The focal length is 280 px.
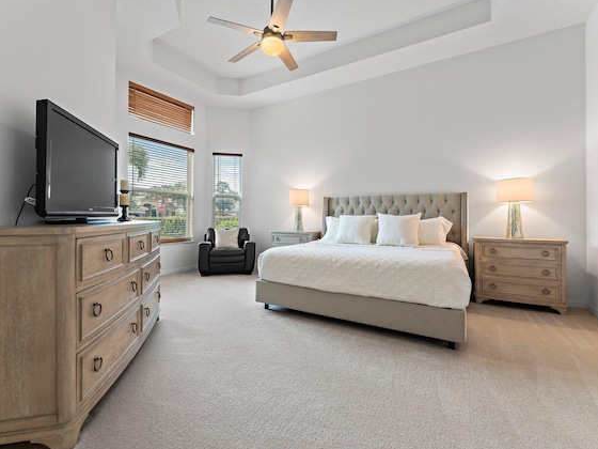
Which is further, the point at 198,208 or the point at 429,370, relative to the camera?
the point at 198,208

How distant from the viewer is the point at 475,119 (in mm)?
4055

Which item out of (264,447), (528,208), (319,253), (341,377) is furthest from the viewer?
(528,208)

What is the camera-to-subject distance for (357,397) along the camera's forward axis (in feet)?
5.46

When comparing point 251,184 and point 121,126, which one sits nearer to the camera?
point 121,126

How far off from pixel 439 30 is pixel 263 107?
3365mm

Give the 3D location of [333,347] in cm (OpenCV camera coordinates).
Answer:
(27, 100, 232)

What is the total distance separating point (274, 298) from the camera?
315 cm

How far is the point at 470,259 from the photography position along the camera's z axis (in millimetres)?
4081

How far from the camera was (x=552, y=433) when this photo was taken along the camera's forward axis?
1409 mm

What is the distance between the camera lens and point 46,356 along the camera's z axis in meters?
1.20

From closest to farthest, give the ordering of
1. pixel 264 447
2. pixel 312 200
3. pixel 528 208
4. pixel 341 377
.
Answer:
pixel 264 447 < pixel 341 377 < pixel 528 208 < pixel 312 200

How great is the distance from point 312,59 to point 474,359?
4.55 meters

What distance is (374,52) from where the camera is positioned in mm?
4083

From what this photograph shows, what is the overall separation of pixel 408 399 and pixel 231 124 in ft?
18.5

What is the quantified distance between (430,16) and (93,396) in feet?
16.3

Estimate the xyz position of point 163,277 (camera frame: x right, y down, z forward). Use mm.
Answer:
(-2301, 896, 4748)

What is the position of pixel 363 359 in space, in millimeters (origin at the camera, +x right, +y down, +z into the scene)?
(469, 994, 2120)

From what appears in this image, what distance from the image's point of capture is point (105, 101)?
2.69m

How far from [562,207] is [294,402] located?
3.98 m

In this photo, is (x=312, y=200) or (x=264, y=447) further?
(x=312, y=200)

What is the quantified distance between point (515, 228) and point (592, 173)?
3.09ft

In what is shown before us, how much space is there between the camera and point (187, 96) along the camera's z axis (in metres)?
5.29
